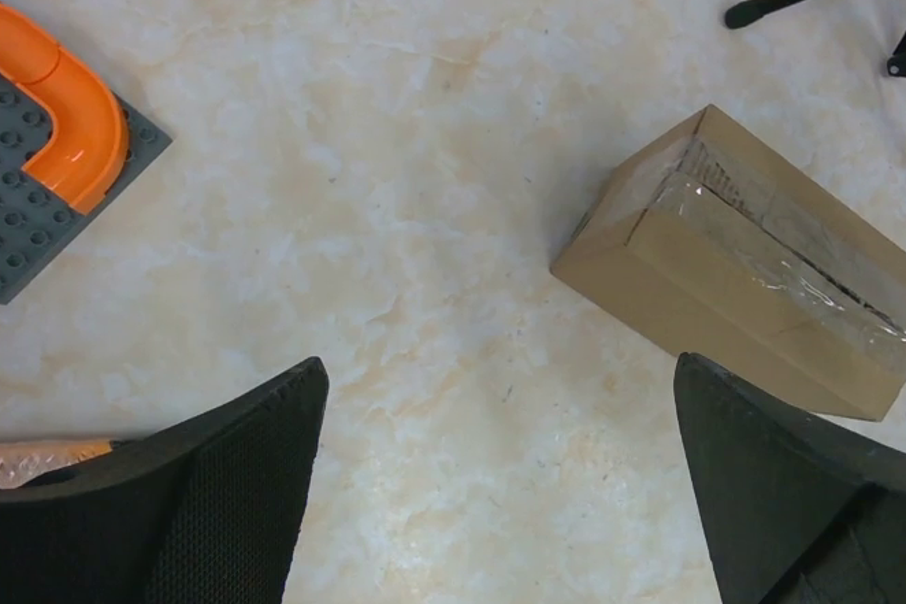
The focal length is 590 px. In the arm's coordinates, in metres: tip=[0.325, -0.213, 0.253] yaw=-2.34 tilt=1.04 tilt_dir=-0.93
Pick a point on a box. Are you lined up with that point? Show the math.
Box: at (721, 254)
Spot straight below the gripper: (410, 377)
Gap right in the image ≈ 0.142 m
Gap up in the image ≈ 0.061 m
Image right, in the arm's axes = (cos(yaw), sin(yaw)) = (cos(-2.34), sin(-2.34)) = (-0.696, -0.718)
Image up, in the arm's axes = (-sin(yaw), cos(yaw)) = (0.718, -0.696)
Move = gap right × image right + gap up × image up = 0.142 × (-0.696, -0.718) + 0.061 × (0.718, -0.696) = (-0.055, -0.144) m
New position = tip + move = (0.325, -0.213) + (-0.055, -0.144) = (0.270, -0.357) m
Distance to move = √((-0.055)² + (-0.144)²) = 0.154 m
Lined up (within 0.02 m)? 0.154 ≥ 0.02, so no
